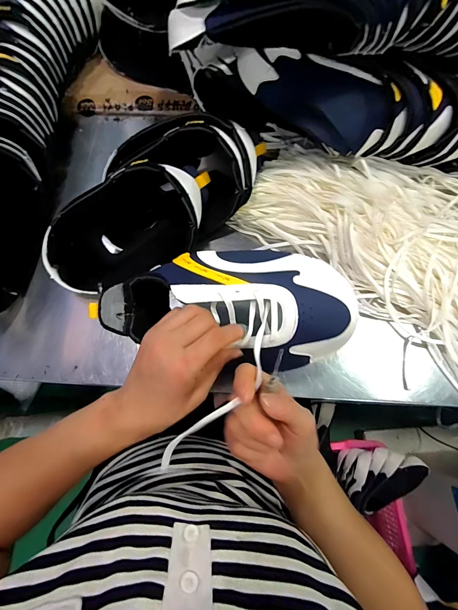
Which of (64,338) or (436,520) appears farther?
(436,520)

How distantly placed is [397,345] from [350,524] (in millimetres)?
234

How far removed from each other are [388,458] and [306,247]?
0.741m

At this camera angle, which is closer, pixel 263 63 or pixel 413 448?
pixel 263 63

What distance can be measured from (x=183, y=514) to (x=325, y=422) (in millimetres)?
639

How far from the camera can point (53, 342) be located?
435mm

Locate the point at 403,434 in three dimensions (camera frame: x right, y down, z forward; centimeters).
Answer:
(62.9, 46.8, 106.5)

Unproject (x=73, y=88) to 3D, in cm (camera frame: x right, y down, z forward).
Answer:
(-30.2, -42.1, 57.5)

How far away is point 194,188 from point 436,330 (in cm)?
38.1

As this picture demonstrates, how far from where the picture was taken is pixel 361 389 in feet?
1.349

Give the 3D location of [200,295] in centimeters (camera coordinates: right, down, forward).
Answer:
(-2.7, -0.9, 28.2)

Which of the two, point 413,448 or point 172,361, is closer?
point 172,361

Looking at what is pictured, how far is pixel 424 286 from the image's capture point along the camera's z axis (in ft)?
1.302

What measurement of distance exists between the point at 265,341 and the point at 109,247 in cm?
30.0

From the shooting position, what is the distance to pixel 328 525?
0.922ft

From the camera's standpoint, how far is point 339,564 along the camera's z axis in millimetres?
273

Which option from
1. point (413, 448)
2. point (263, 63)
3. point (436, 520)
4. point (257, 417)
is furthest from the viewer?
point (413, 448)

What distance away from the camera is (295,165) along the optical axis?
1.566 ft

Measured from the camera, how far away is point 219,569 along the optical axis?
20.2 centimetres

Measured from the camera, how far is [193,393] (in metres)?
0.260

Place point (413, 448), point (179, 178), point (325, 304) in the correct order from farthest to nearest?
1. point (413, 448)
2. point (179, 178)
3. point (325, 304)

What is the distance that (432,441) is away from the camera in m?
1.034

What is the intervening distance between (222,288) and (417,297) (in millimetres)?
284
